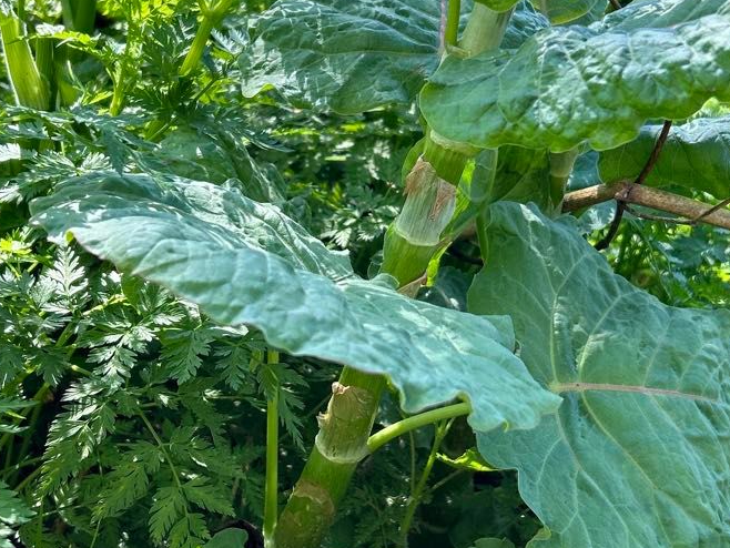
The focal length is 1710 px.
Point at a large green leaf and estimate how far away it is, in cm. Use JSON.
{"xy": [293, 292], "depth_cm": 77.8}
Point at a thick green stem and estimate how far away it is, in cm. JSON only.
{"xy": [443, 154], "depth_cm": 90.4}
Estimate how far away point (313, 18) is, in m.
0.987
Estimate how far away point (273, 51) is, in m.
1.000
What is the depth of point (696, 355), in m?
0.974
